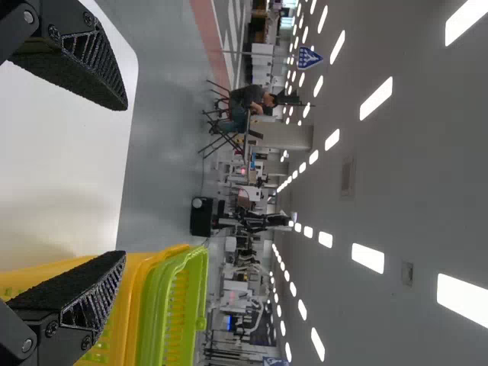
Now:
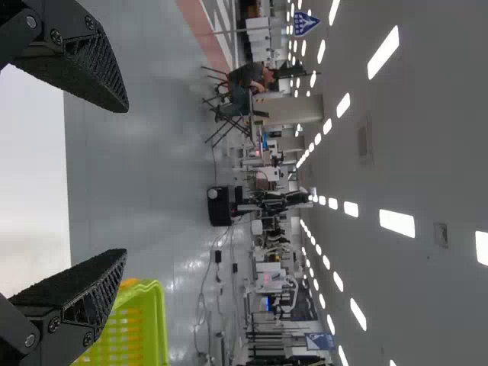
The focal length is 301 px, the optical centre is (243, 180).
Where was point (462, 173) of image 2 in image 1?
[433, 219]
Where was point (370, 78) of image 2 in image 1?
[361, 119]
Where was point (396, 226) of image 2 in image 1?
[366, 261]
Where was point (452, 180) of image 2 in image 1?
[423, 224]
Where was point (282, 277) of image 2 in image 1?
[249, 297]
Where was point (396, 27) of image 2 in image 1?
[390, 78]
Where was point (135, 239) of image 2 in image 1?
[121, 233]
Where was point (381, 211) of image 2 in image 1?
[354, 245]
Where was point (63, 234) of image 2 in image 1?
[114, 206]
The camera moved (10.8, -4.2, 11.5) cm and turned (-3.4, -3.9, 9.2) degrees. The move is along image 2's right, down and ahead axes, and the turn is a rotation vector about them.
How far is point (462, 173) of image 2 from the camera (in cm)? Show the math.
Match in image 1: (433, 219)
Lens distortion: small
With the camera's turn undone = (433, 219) rotated by (3.4, 3.9, -9.2) degrees = (465, 169)
Parallax in y = 169 - 173 = -4 px, too small to triangulate
Estimated depth ~ 269.5 cm
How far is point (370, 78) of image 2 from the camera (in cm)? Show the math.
Match in image 1: (361, 119)
Lens distortion: small
With the camera's turn undone = (361, 119) rotated by (3.4, 3.9, -9.2) degrees = (374, 77)
Parallax in x = 374 - 370 = 4 px, too small to triangulate
Estimated depth ~ 487.6 cm
